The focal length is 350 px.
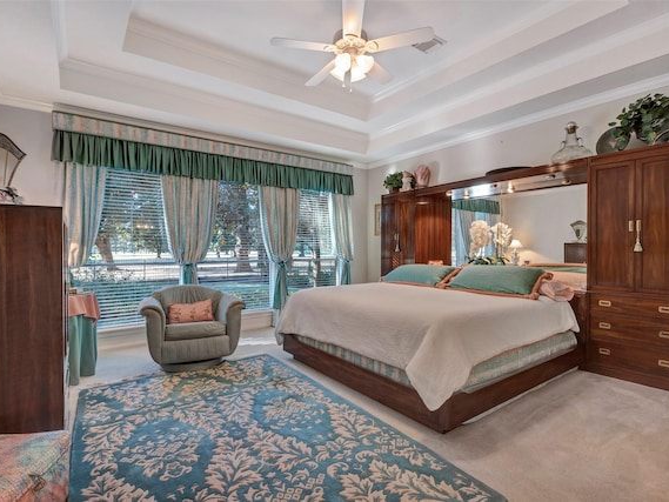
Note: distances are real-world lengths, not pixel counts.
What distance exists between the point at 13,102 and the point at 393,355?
4.45 meters

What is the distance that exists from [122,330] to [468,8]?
16.1 feet

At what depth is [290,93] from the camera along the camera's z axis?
419 centimetres

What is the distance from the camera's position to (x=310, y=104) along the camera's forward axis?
14.4 ft

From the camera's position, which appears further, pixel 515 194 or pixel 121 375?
pixel 515 194

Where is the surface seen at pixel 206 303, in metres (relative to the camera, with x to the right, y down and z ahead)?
(-1.41, 0.58, 3.79)

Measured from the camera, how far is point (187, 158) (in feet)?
14.7

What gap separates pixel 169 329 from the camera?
329cm

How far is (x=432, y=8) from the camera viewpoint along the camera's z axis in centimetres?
306

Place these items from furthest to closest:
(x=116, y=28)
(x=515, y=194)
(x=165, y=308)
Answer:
(x=515, y=194) > (x=165, y=308) > (x=116, y=28)

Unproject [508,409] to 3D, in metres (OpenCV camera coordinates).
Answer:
(1.27, 1.16, 2.61)

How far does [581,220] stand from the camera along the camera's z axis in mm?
3729

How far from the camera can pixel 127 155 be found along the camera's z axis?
4069 millimetres

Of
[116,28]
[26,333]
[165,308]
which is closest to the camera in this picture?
[26,333]

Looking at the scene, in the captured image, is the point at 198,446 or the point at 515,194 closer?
the point at 198,446

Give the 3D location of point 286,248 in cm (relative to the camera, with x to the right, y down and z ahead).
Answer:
(-75, -4, 538)

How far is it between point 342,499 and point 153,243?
3.81 meters

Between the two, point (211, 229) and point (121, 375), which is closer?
point (121, 375)

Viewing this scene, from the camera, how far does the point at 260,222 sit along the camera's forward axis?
17.3ft

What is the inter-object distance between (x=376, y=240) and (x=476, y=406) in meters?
4.08

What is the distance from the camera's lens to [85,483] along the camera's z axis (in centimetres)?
174

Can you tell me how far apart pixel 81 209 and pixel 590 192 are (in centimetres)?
529

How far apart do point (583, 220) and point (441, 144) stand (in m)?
2.17
